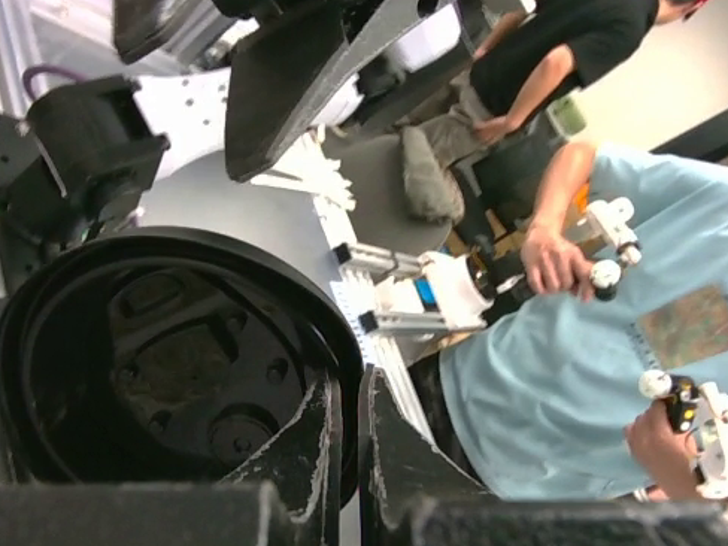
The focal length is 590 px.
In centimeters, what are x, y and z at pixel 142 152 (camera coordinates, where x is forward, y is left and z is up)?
(41.2, 15.5, 8.4)

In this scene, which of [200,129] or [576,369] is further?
[576,369]

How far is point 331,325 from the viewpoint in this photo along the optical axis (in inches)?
5.61

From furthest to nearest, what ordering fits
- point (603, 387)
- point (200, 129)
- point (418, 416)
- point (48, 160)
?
point (418, 416), point (603, 387), point (200, 129), point (48, 160)

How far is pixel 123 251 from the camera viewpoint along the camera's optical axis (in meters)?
0.139

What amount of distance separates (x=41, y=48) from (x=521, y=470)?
82.4 centimetres

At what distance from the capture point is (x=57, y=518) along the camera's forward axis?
3.2 centimetres

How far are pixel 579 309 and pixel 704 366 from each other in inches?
7.47

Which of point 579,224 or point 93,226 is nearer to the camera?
point 93,226

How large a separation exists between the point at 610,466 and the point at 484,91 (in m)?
1.702

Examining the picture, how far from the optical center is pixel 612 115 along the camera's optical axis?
13.880ft

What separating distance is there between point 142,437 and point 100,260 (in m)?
0.054

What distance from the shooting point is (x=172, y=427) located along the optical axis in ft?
0.529

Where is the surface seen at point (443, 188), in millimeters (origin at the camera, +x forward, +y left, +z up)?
(1419, -192, 202)

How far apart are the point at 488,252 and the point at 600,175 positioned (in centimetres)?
21.1

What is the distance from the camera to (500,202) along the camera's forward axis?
115.62 inches

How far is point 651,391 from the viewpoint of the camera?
73.6 centimetres

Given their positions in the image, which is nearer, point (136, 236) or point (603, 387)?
point (136, 236)

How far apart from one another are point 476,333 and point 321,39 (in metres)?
0.883

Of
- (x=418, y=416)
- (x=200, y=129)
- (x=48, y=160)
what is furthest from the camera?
(x=418, y=416)

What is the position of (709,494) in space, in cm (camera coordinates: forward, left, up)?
(65.3, -39.5, -25.3)

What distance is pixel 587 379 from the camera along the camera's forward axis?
84.6cm

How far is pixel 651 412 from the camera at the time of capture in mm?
726
